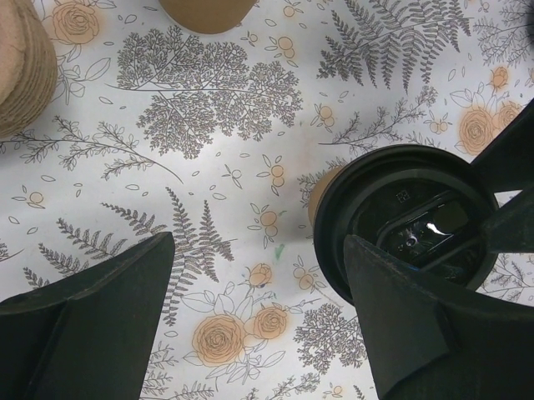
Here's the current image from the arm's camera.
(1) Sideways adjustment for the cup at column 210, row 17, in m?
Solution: Left 0.029 m.
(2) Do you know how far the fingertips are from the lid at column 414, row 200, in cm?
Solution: ~7.8 cm.
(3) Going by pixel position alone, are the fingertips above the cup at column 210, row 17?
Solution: No.
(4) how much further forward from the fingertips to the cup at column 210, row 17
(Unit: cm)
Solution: ~12.3 cm.
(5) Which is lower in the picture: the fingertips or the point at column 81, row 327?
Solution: The point at column 81, row 327.
